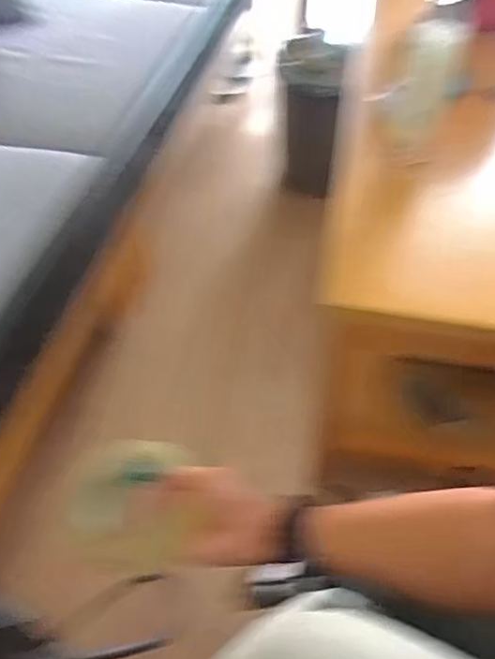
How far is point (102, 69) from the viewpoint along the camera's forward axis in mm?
1034

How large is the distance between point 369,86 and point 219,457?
2.507 ft

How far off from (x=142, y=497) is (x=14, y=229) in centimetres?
37.3

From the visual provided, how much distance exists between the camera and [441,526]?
1.266ft

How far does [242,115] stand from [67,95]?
68.1 centimetres

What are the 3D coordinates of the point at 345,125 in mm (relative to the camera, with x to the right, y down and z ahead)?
(213, -429, 1190)

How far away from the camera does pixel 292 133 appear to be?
3.959ft

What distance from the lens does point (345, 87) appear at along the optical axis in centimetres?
111.8

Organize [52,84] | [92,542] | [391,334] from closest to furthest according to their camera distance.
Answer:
[92,542] < [391,334] < [52,84]

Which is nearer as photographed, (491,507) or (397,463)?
(491,507)

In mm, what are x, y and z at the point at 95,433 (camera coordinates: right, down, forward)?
(-233, 166, 879)

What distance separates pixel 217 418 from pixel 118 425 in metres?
0.157

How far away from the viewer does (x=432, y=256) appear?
0.661 m

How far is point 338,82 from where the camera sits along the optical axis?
1119mm

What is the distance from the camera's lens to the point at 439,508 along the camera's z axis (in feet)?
1.296

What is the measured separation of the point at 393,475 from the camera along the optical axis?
0.782 m

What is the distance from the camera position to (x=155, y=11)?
44.67 inches

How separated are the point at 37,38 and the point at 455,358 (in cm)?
93.2

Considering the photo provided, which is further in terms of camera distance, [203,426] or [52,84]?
[52,84]

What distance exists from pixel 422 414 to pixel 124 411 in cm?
46.9

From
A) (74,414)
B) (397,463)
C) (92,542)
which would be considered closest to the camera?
(92,542)

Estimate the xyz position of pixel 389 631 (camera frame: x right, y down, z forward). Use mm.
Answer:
(92, 196, 339)

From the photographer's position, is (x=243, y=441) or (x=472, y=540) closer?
(x=472, y=540)
